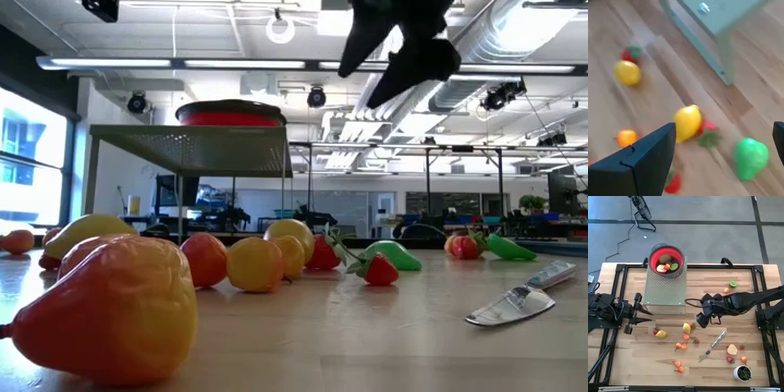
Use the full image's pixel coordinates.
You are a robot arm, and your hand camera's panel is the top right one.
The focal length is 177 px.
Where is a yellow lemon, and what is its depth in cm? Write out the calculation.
Position in the image: (687, 121)
Edge pixels: (686, 106), (690, 137)
Size in pixels = sqrt((690 - 686)**2 + (137 - 106)**2) = 31 px
True size ~ 4.8 cm
Depth = focal length * true size / size in pixels = 177 * 4.8 / 31 = 27.4 cm
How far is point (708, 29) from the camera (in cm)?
15.9
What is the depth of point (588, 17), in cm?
40.8
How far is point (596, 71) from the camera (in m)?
0.363
